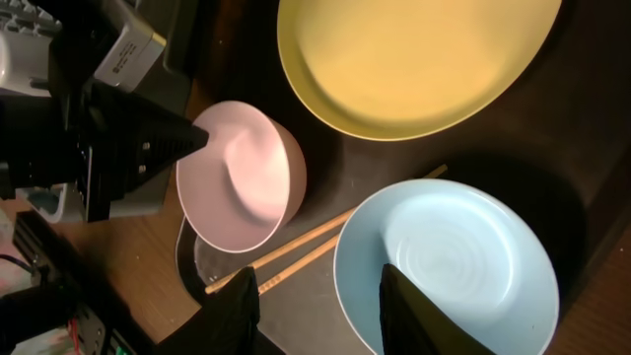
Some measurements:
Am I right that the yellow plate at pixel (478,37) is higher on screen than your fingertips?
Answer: Yes.
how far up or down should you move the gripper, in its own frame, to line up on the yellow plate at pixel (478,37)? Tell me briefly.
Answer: Move 6.7 centimeters up.
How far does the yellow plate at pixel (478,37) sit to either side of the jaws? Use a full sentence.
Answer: The side offset from the fingertips to the yellow plate at pixel (478,37) works out to 10.5 centimeters to the right.
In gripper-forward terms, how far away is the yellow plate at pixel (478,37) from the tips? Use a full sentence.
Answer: The yellow plate at pixel (478,37) lies ahead of the gripper tips, along the gripper axis, by 15.1 centimeters.
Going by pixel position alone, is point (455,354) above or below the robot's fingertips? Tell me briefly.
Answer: In the picture, point (455,354) is below the robot's fingertips.
